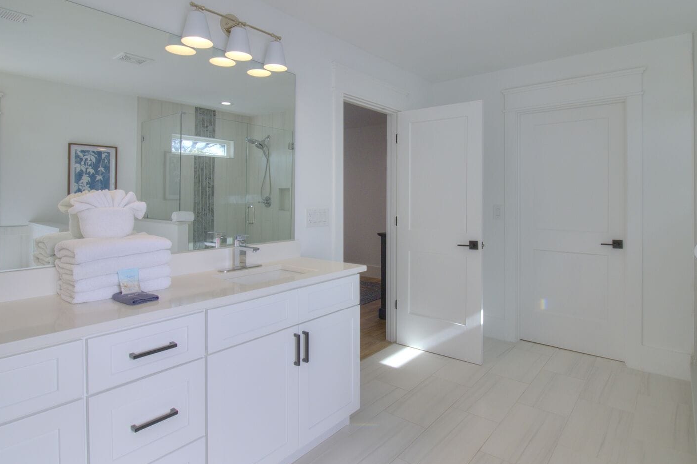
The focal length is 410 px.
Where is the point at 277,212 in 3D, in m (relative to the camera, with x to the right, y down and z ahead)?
(-0.42, -0.12, 2.48)

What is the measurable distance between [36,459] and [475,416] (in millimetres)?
2012

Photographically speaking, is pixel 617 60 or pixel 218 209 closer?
pixel 218 209

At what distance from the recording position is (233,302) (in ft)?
5.15

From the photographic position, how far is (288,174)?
2.53m

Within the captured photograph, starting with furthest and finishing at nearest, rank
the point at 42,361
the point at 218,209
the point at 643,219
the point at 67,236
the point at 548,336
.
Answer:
the point at 548,336
the point at 643,219
the point at 218,209
the point at 67,236
the point at 42,361

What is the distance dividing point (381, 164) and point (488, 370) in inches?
163

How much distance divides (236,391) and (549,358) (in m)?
2.58

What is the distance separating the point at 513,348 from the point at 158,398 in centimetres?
290

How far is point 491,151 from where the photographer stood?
143 inches

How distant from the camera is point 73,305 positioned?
143cm

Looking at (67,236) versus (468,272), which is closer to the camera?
(67,236)

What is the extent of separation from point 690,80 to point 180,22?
10.4ft

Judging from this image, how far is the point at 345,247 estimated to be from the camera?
23.3ft

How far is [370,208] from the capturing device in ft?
22.2

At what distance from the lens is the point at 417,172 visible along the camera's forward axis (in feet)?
11.2

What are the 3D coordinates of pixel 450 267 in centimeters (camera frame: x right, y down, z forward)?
(80, 28, 324)

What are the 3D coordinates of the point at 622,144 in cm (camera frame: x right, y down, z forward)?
(205, -65, 307)

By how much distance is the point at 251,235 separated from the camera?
2.35 metres

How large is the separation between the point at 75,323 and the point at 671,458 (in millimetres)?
2539

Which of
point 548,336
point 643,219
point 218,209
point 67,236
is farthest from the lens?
point 548,336

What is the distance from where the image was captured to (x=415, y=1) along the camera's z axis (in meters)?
2.39

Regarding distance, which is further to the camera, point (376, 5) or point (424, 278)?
point (424, 278)
